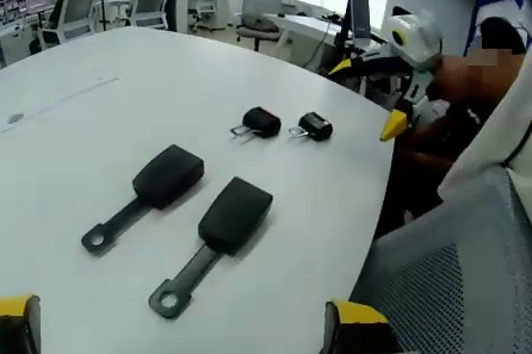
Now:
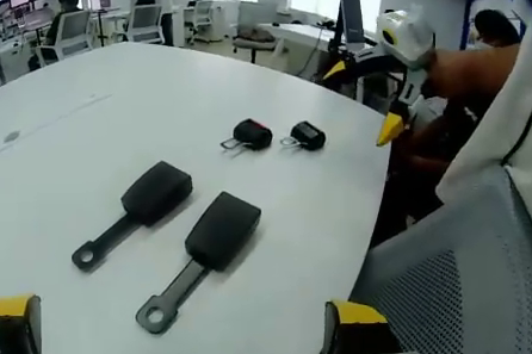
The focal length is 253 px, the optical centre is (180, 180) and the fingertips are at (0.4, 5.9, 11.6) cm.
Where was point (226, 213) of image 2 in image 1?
[238, 199]
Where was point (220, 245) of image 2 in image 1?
[233, 230]
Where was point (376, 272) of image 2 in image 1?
[380, 263]
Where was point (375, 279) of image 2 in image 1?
[379, 269]
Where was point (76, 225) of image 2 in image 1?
[85, 208]
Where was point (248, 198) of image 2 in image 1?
[260, 184]
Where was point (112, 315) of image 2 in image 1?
[123, 299]
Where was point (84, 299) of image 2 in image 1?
[93, 283]
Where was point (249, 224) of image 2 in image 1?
[261, 210]
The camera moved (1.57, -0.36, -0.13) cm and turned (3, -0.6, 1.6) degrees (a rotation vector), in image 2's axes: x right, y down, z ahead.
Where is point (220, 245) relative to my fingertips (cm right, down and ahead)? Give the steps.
Same point in image 1: (233, 230)
Lens distortion: small
Without the rotation = (233, 230) rotated by (-3, 0.6, -1.6) degrees = (238, 242)
Shift in x = 238 - 220 = 18 px
Pixels from centre = 238 - 180 = 58 px
Depth = (focal length * move right - pixels from centre * move ahead) / shift = (253 * 1.57 - 58 * (-0.13)) / 18 = (397.21 - (-7.54)) / 18 = 404.75 / 18 = 22.5 cm
Right of the camera ~ 3.7 cm
Down from the camera ~ 6.0 cm
Offset = (right, down, depth) - fingertips = (3.7, 6.0, 22.5) - (0.4, 5.9, 11.6) = (3.3, 0.1, 10.9) cm
Between the fingers? no
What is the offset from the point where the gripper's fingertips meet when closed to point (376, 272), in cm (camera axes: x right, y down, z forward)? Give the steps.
Same point in image 1: (380, 263)
Lens distortion: too large to triangulate
Depth by eye ~ 19.4 cm
Right of the camera ~ 20.6 cm
Down from the camera ~ 9.7 cm
Offset = (right, down, depth) - fingertips = (20.6, 9.7, 19.4) - (0.4, 5.9, 11.6) = (20.2, 3.8, 7.8) cm
Between the fingers? no
